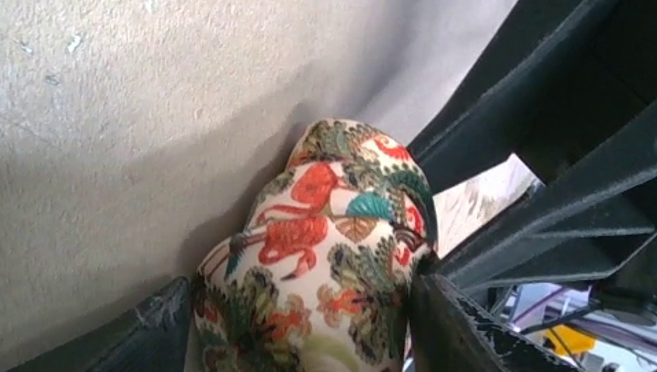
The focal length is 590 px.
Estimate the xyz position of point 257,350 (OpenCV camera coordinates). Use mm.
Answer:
(-16, 38, 135)

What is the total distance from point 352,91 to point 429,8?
0.222ft

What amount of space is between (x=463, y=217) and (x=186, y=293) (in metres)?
0.273

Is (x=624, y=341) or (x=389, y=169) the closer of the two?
(x=389, y=169)

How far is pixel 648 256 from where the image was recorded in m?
0.468

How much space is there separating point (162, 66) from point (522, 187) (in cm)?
44.3

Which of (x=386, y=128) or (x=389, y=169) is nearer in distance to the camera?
(x=389, y=169)

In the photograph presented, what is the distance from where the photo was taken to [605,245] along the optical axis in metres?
0.192

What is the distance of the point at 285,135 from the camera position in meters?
0.182

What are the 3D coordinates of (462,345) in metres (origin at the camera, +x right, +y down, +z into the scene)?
(0.025, 0.029, 0.108)

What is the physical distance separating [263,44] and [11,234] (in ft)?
0.264

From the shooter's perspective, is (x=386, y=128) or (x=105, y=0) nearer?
(x=105, y=0)

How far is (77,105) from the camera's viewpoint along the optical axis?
11.6cm

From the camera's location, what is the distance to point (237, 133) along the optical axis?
0.528ft

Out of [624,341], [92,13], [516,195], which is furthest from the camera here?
[624,341]

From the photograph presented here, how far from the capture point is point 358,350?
0.433 feet

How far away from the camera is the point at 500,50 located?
171 mm

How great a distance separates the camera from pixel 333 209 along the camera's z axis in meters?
0.147

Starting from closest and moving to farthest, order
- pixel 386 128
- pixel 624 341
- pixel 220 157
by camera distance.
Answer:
pixel 220 157 → pixel 386 128 → pixel 624 341

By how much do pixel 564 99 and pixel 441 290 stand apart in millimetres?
97

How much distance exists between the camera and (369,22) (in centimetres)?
20.9

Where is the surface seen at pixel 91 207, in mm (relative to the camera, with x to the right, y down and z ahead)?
(-50, 5, 125)

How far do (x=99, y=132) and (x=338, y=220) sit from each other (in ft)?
0.190
